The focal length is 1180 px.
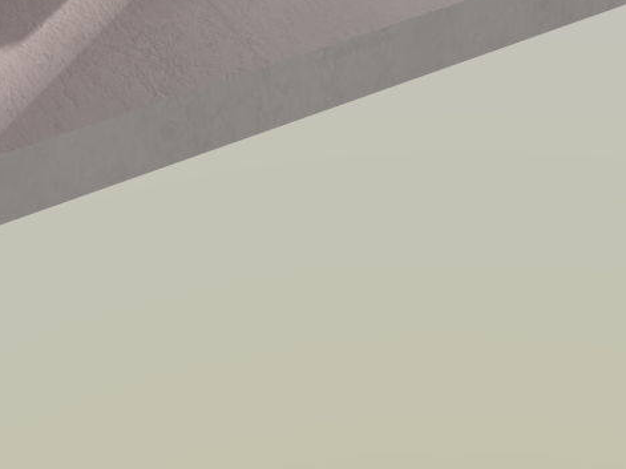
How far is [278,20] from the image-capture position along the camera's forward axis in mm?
2769

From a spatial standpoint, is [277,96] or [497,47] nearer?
[277,96]

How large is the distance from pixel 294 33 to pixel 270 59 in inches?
4.4

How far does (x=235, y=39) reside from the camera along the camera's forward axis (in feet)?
8.94

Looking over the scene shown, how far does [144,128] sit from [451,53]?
78cm

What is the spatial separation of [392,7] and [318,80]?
260 mm

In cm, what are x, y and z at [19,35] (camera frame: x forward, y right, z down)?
(281, -70, -47)

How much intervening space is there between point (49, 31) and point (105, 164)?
429mm

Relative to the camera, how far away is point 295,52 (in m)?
2.66

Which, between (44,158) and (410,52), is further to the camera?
(410,52)

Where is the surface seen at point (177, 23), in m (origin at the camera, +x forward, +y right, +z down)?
(2.80, -0.32, -0.50)

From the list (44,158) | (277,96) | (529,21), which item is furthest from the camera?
(529,21)

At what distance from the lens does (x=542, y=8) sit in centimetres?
290

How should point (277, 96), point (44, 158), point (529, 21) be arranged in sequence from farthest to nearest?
point (529, 21), point (277, 96), point (44, 158)

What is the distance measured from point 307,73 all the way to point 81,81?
0.51 m

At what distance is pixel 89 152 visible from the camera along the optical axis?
2562mm

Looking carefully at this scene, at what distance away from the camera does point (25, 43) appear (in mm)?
2783

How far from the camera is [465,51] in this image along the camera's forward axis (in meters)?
2.87

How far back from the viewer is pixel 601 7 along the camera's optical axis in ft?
9.80

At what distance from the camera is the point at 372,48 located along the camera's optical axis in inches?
108

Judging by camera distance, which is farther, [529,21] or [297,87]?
[529,21]

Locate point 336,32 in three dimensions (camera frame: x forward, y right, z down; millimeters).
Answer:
(2711, 55, -469)

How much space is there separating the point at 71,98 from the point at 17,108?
114mm
